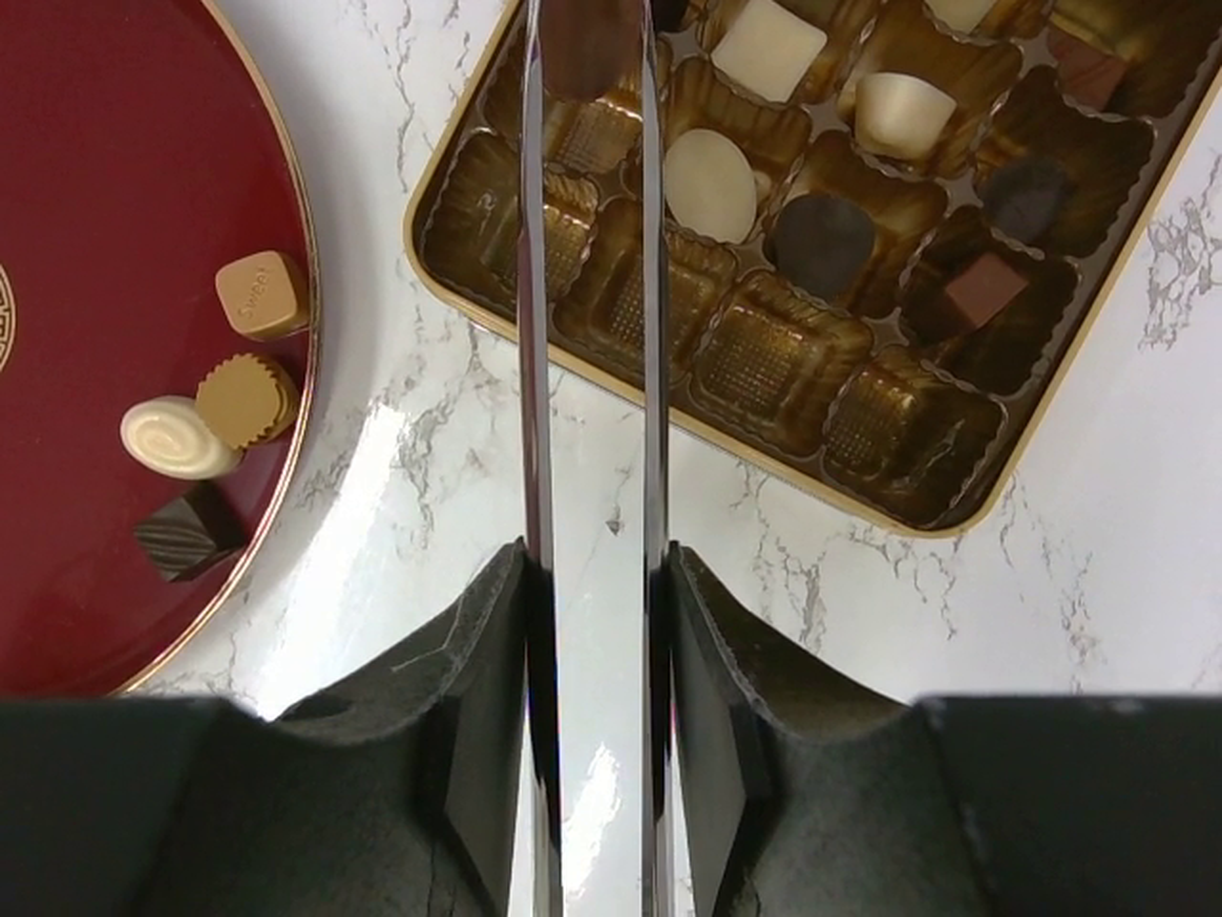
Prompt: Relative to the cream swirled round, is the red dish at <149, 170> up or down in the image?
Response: Up.

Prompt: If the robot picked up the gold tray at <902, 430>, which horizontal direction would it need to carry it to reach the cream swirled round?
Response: Left.

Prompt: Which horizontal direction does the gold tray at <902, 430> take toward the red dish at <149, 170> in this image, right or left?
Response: Left.

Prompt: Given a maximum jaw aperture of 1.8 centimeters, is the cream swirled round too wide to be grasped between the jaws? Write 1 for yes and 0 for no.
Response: 1

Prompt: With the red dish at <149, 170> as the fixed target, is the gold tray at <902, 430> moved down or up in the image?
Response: Up.

